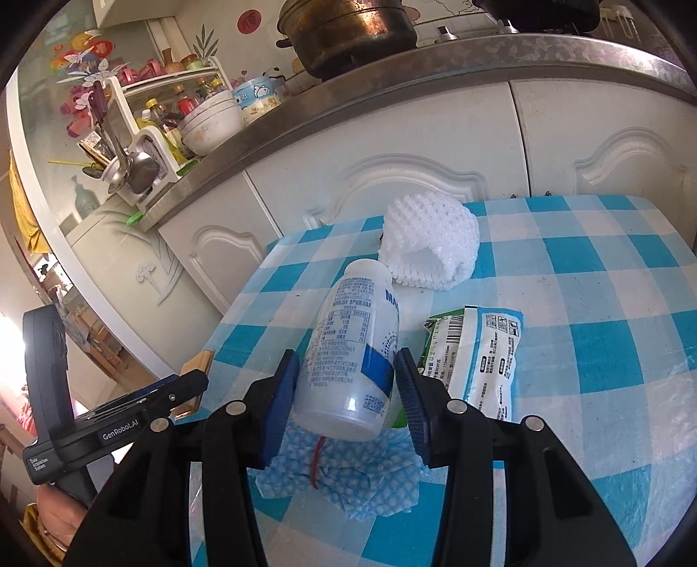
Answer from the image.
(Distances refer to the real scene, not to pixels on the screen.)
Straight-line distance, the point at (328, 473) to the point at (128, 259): 79.8 centimetres.
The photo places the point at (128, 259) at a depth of 57.2 centimetres.
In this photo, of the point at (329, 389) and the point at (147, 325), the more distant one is the point at (147, 325).
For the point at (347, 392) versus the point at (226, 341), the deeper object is the point at (226, 341).
